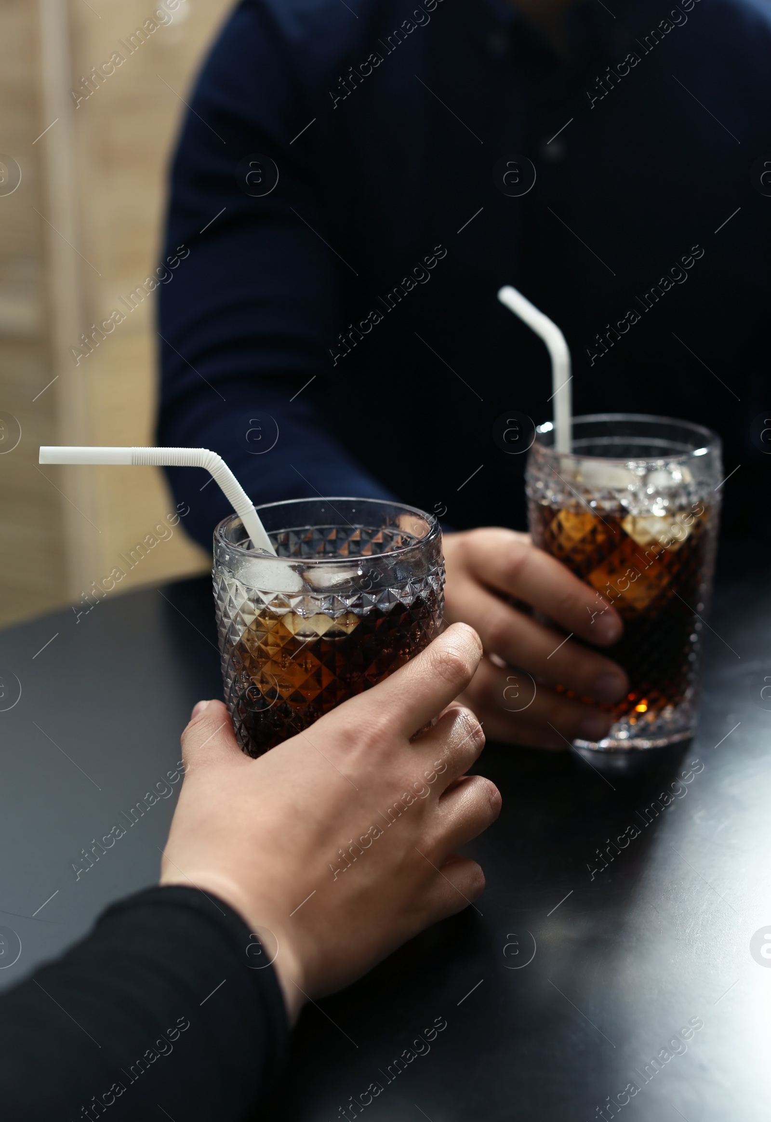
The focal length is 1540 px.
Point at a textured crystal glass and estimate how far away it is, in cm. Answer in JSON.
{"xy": [638, 554], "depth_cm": 63.6}
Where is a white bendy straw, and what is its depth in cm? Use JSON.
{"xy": [173, 462], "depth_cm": 53.7}
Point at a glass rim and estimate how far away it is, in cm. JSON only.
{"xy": [333, 560], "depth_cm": 51.6}
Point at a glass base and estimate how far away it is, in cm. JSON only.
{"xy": [646, 730], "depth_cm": 65.0}
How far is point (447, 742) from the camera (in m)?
0.528
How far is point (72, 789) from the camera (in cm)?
60.4
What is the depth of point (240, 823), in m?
0.486
